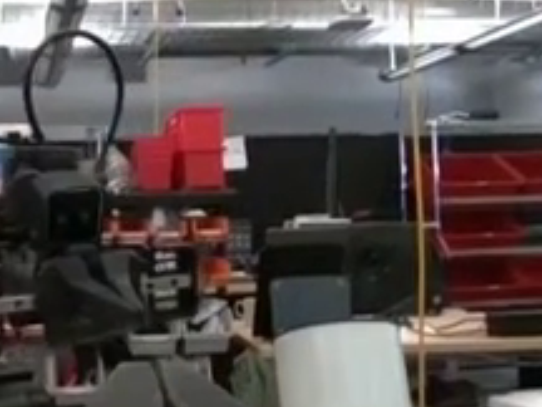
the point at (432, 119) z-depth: 5.361 metres
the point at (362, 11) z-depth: 4.911 metres
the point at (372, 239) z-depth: 2.878 metres
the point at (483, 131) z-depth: 5.261 metres
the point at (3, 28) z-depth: 4.612 metres
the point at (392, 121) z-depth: 5.267 metres
